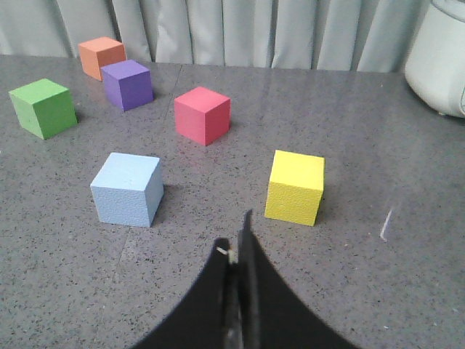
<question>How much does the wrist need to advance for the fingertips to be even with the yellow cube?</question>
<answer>Approximately 0.284 meters</answer>
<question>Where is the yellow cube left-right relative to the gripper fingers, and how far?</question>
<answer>Right: 0.073 meters</answer>
